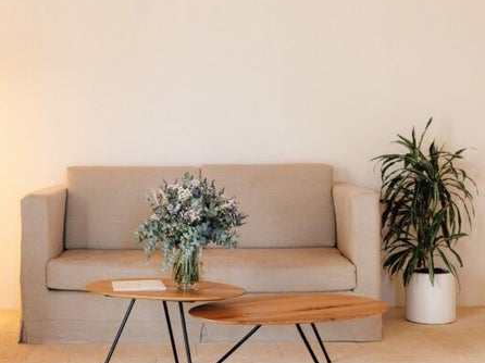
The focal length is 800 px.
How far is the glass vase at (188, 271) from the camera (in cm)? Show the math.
Opposite edges: (187, 248), (186, 291)
Real size ≈ 19.1 cm
Size in the image = √((187 - 186)² + (291 - 248)²) = 43 px
Distance = focal length × real size / size in the image = 800 × 19.1 / 43 = 355.3 cm
